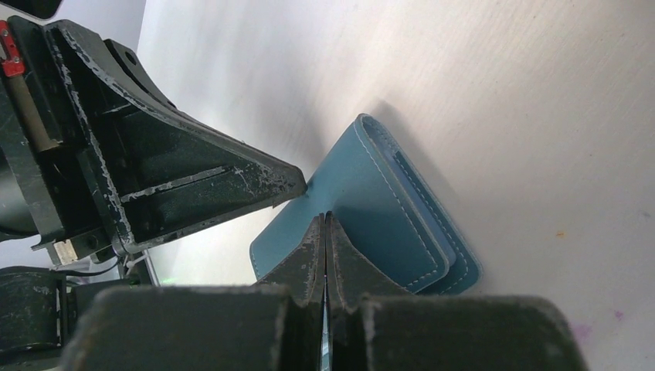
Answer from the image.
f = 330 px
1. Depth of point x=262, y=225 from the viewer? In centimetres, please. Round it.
21 cm.
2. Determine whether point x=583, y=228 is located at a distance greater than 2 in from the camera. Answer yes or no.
Yes.
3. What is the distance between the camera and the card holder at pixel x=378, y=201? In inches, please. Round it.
5 in.
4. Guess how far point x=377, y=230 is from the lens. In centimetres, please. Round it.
13 cm.
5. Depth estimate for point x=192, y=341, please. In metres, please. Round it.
0.03 m.
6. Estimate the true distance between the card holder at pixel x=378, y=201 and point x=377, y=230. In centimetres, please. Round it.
1 cm.
